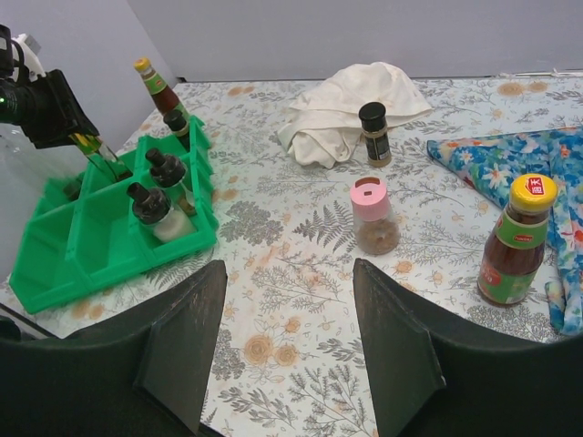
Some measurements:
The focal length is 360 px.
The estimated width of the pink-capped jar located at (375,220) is 5.0 cm.
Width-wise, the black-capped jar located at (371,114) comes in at 3.4 cm.
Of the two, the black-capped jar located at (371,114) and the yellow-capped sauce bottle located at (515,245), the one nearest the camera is the yellow-capped sauce bottle.
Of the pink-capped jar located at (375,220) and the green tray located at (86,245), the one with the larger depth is the green tray.
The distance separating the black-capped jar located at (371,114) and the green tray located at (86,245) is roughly 54.0 cm.
